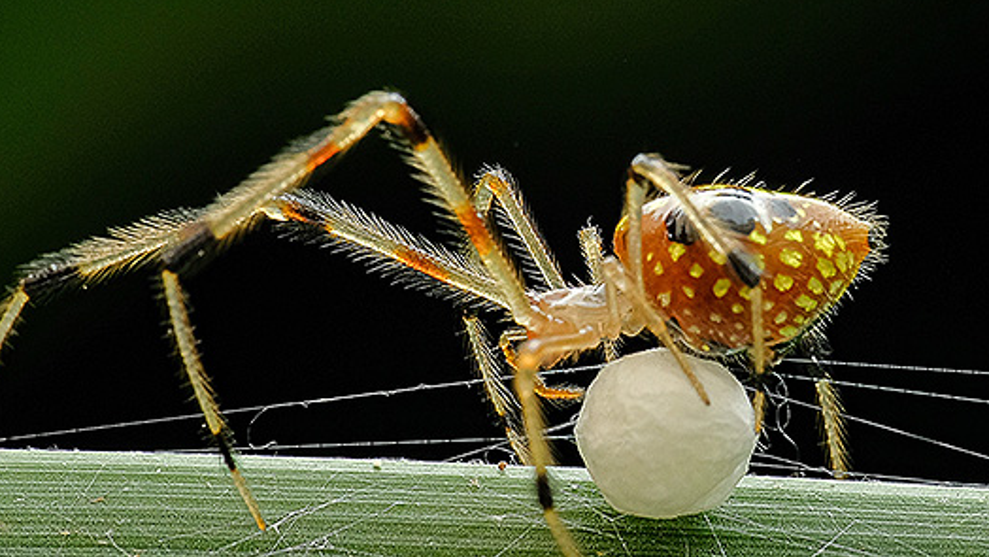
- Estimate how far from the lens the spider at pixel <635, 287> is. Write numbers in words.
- two centimetres
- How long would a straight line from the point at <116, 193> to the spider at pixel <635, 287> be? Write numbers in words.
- one centimetre
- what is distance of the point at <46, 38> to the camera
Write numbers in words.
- two centimetres
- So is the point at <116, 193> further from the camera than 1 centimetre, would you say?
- yes
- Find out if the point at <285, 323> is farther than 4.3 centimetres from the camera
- no
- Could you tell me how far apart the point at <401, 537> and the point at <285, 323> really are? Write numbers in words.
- one centimetre
